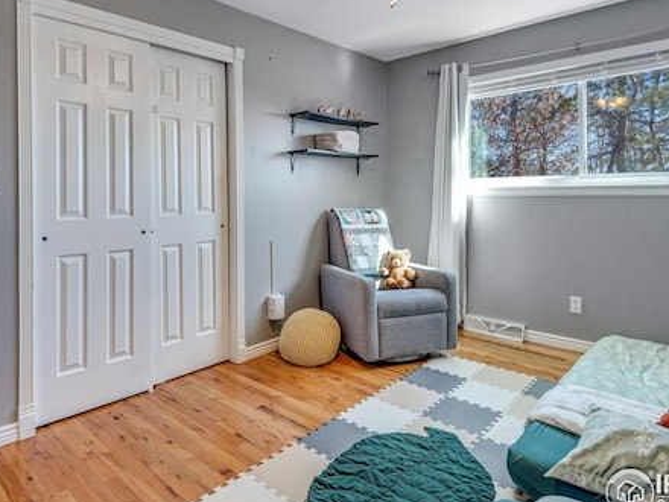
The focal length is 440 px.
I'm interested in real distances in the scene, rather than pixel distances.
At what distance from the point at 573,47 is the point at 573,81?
0.76ft

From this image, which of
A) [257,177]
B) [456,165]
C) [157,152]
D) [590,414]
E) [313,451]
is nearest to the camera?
[590,414]

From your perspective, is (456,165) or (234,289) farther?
(456,165)

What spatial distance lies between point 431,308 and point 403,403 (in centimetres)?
81

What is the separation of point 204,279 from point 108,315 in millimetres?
661

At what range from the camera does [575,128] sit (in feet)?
10.9

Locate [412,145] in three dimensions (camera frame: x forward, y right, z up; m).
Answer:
(4.06, 0.72, 0.99)

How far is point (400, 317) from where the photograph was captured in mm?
3051

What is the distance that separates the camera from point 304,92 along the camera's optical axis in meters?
3.37

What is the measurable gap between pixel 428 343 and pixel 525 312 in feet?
3.17

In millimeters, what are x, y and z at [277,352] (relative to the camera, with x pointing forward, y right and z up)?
(3272, -429, -734)

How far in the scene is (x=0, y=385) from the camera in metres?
1.97

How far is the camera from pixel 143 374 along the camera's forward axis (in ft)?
8.35

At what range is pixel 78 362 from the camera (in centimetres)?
228

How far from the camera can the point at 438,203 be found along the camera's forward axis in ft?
12.5

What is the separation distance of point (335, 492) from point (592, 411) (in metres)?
0.98

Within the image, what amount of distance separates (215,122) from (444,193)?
2.00 metres

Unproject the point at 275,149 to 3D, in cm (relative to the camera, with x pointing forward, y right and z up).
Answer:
(318, -44, 76)

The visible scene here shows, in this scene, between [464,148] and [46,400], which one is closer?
[46,400]

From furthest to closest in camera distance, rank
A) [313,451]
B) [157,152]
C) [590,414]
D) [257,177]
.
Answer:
1. [257,177]
2. [157,152]
3. [313,451]
4. [590,414]

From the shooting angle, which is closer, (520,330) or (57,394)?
(57,394)

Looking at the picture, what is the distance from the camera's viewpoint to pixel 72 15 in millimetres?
2058

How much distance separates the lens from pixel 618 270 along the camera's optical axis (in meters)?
3.17
